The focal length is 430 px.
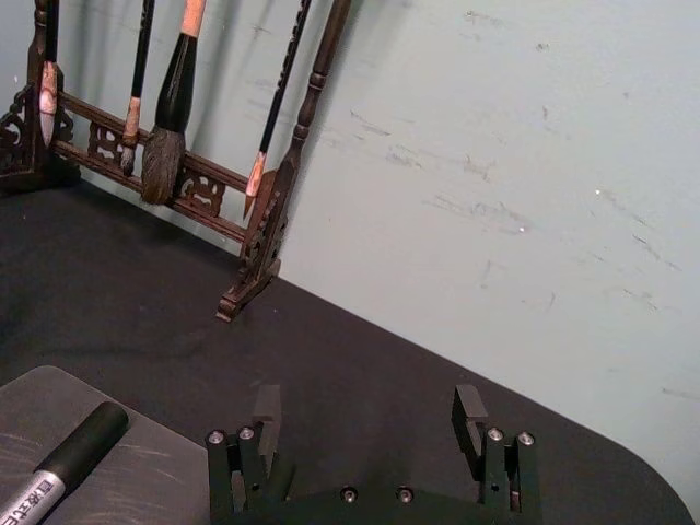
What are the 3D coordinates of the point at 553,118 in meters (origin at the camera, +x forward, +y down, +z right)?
(0.329, -0.111, 0.159)

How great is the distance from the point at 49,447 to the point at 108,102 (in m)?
0.359

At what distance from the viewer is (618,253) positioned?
0.349 m

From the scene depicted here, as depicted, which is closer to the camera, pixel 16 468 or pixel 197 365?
pixel 16 468

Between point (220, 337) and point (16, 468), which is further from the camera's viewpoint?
point (220, 337)

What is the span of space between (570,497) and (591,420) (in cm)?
10.6

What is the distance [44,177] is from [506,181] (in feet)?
1.454

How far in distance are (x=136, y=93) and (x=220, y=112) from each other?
79mm

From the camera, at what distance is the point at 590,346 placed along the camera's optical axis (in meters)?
0.383

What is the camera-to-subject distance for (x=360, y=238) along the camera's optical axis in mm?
413

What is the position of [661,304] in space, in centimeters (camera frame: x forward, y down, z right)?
(35.3, 3.5, 26.0)

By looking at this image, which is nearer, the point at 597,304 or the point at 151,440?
the point at 151,440

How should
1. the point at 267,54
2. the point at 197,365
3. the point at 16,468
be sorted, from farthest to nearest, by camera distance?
the point at 267,54 → the point at 197,365 → the point at 16,468

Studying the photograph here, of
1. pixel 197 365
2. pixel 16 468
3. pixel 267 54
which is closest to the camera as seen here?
pixel 16 468

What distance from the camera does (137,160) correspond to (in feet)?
1.330

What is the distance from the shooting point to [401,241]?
1.318 ft

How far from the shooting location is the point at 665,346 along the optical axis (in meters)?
0.364

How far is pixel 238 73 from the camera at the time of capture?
1.285ft

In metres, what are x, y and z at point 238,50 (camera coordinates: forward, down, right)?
(0.384, -0.190, -0.097)

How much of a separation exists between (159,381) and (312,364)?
118mm

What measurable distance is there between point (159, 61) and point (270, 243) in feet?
0.705

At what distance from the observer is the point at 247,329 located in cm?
36.3

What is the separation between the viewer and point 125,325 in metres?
0.318
